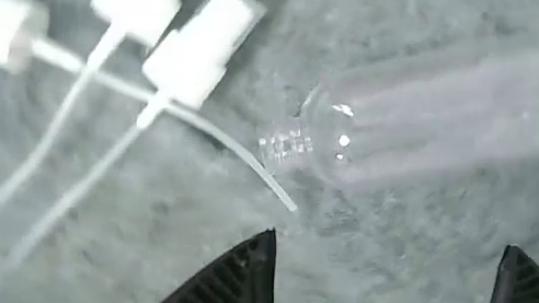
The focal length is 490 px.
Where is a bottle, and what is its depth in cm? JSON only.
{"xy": [474, 104], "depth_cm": 18.8}
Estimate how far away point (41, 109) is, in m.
0.187
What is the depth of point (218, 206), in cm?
20.0
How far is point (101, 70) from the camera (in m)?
0.183
